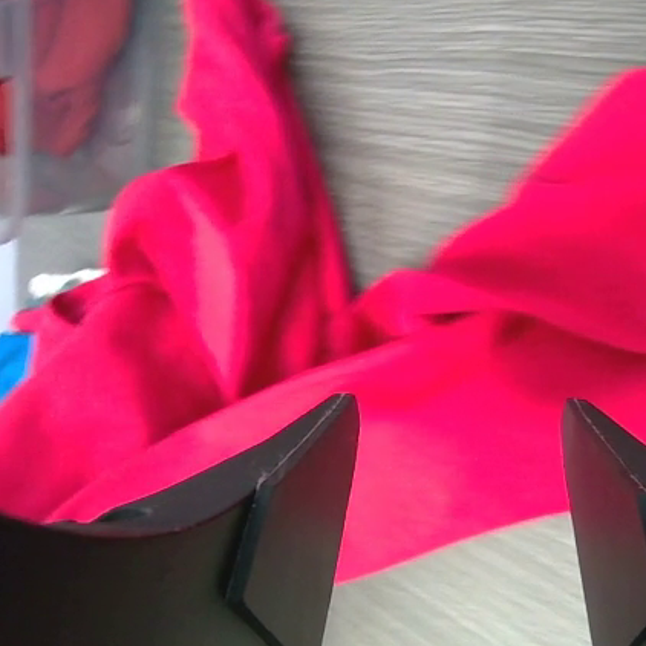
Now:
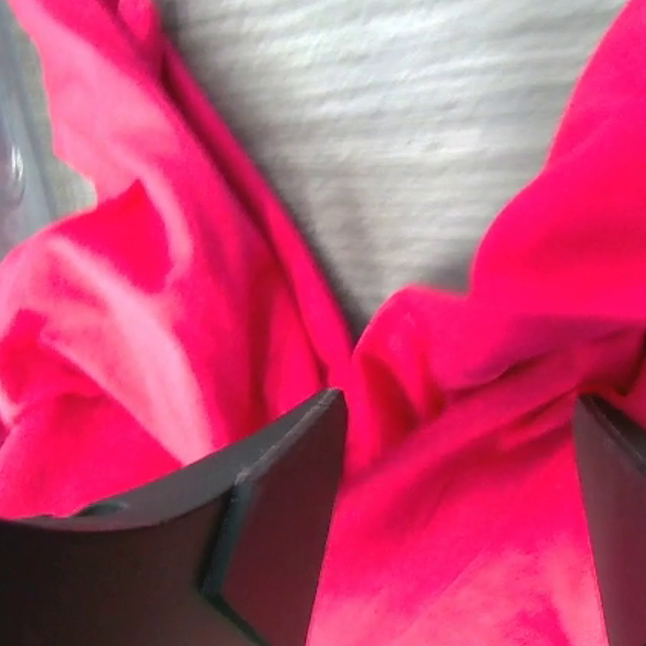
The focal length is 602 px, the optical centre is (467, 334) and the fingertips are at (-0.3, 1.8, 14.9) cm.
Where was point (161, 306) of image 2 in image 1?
[229, 241]
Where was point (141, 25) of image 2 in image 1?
[268, 51]
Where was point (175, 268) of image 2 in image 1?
[246, 219]
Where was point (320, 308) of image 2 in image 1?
[334, 274]
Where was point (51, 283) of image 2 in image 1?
[161, 206]
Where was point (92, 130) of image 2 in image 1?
[213, 107]
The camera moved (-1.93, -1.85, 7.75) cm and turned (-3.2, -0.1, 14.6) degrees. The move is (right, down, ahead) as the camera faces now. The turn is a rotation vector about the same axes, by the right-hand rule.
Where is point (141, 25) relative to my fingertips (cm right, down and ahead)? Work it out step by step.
Match in image 1: (268, 51)
Lens distortion: small
Without the rotation = (268, 51) rotated by (3.2, 0.1, -14.6) degrees = (193, 71)
Parallax in x = 193 − 141 = 52 px
Pixels from centre = 193 − 467 = -274 px
Depth = (focal length × move right − pixels from centre × move ahead) ÷ parallax = (602 × (-1.93) − (-274) × 7.75) ÷ 52 = (-1161.86 − (-2123.5)) ÷ 52 = 961.64 ÷ 52 = 18.5 cm
Right of the camera ≈ -10.2 cm
Down from the camera ≈ -9.6 cm
Offset = (right, down, depth) − fingertips = (-10.2, -9.6, 18.5) − (-0.3, 1.8, 14.9) = (-9.9, -11.4, 3.6) cm
Is that point where the fingertips would close? no
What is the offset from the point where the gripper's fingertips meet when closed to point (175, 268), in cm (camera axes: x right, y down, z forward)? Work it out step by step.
Match in image 1: (246, 219)
Lens distortion: small
Without the rotation = (246, 219) rotated by (3.2, 0.1, -14.6) degrees = (219, 244)
Parallax in x = 219 − 175 = 44 px
Pixels from centre = 219 − 467 = -248 px
Depth = (focal length × move right − pixels from centre × move ahead) ÷ parallax = (602 × (-1.93) − (-248) × 7.75) ÷ 44 = (-1161.86 − (-1922)) ÷ 44 = 760.14 ÷ 44 = 17.3 cm
Right of the camera = (x − centre x) × depth ÷ focal length = (175 − 467) × 17.3 ÷ 602 = -8.4 cm
Down from the camera = (y − centre y) × depth ÷ focal length = (268 − 334) × 17.3 ÷ 602 = -1.9 cm
Offset = (right, down, depth) − fingertips = (-8.4, -1.9, 17.3) − (-0.3, 1.8, 14.9) = (-8.1, -3.7, 2.4) cm
Is that point where the fingertips would close? no
